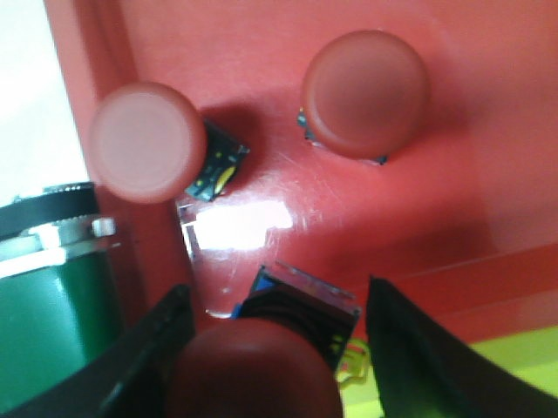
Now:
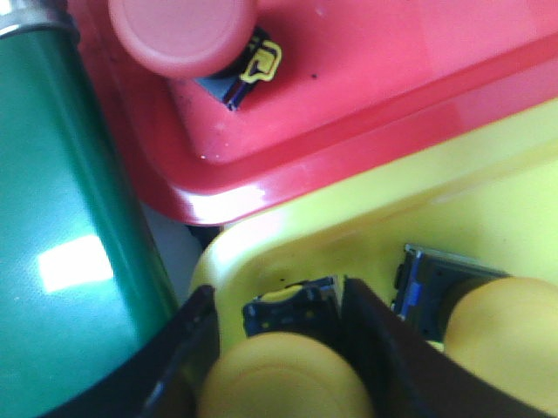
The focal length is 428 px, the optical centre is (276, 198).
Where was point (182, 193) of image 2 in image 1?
hidden
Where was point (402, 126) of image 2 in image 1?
hidden
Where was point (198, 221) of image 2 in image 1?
hidden
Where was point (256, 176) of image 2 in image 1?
hidden
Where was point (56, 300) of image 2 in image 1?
out of view
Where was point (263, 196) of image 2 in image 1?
hidden
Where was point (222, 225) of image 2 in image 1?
hidden
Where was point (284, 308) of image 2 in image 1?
moved
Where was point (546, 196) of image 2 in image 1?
hidden
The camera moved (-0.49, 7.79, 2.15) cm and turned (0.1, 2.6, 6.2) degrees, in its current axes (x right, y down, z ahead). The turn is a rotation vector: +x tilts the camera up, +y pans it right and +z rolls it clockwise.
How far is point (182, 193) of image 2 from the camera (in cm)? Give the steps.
Match in image 1: hidden, so can't triangulate
Estimated depth ≈ 16.3 cm
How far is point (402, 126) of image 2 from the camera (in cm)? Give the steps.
Match in image 1: hidden, so can't triangulate
Estimated depth ≈ 16.0 cm
